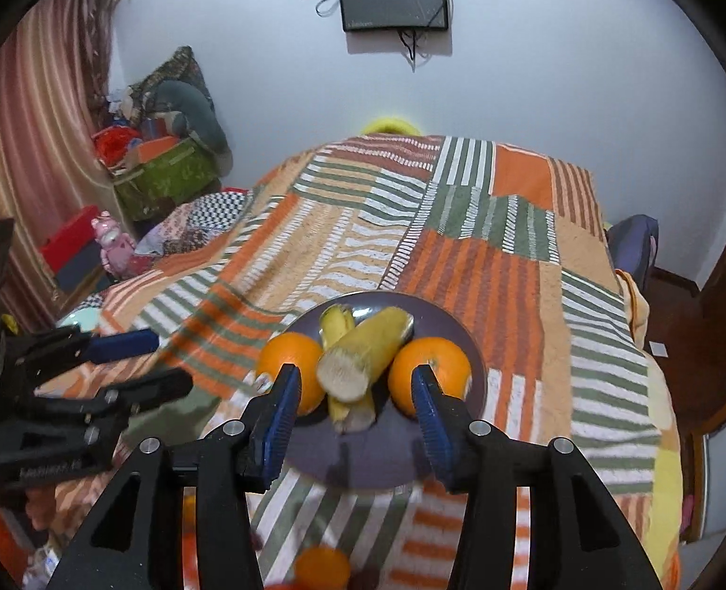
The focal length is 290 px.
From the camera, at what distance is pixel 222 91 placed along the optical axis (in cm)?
107.3

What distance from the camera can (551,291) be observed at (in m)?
0.302

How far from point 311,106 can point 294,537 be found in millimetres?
1392

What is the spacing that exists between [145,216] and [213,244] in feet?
3.676

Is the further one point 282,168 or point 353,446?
point 282,168

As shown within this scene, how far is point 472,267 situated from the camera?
33.0 cm

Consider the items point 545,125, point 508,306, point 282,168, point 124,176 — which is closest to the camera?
point 508,306

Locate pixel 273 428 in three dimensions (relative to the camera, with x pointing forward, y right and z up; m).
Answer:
(0.076, -0.026, -0.039)

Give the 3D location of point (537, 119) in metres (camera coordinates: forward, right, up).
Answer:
(0.864, 0.708, 0.711)

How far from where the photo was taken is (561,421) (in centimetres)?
19.1

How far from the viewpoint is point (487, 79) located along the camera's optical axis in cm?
82.4

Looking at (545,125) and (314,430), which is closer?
(314,430)

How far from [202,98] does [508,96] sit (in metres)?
1.388

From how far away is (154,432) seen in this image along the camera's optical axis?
207mm

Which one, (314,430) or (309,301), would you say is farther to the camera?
(309,301)

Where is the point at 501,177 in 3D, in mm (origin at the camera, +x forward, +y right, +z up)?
(434, 239, 203)

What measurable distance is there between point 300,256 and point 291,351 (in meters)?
0.196

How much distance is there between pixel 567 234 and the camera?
0.363 meters

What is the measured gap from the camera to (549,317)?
0.904 feet

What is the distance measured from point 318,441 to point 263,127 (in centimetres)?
144.2

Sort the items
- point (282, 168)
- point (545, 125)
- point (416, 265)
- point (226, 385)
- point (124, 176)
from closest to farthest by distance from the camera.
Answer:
point (226, 385)
point (416, 265)
point (282, 168)
point (545, 125)
point (124, 176)

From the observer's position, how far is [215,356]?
0.279 m

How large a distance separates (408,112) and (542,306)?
1.060 metres
